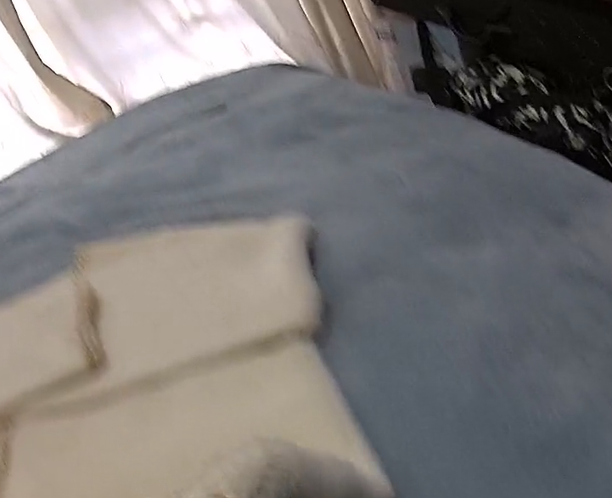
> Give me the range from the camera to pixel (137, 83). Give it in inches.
Close to 53 in.
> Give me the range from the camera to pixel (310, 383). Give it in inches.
Close to 13 in.
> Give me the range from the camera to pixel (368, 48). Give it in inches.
Close to 55 in.
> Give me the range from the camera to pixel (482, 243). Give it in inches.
Close to 17 in.
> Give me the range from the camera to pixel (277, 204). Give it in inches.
Close to 23 in.
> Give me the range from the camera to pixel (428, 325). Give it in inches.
Close to 14 in.
